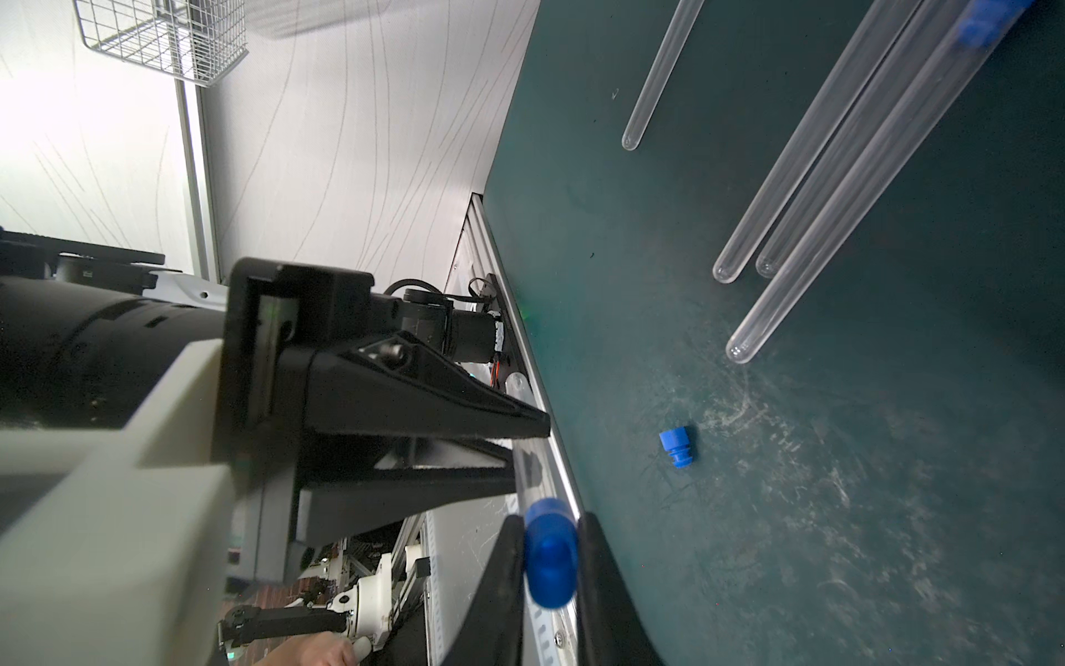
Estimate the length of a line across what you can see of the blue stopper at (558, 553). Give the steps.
Actual size ~ 1.1 cm
Opposite edges: (525, 553), (577, 553)
Apparent size = 577 - 525 = 52 px
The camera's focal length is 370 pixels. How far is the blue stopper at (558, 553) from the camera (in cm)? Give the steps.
Depth = focal length * actual size / apparent size = 370 * 1.1 / 52 = 7.8 cm
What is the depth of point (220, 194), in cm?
55.7
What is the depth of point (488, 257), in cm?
55.8
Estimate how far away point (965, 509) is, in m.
0.128
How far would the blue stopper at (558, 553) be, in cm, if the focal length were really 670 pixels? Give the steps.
Depth = focal length * actual size / apparent size = 670 * 1.1 / 52 = 14.2 cm
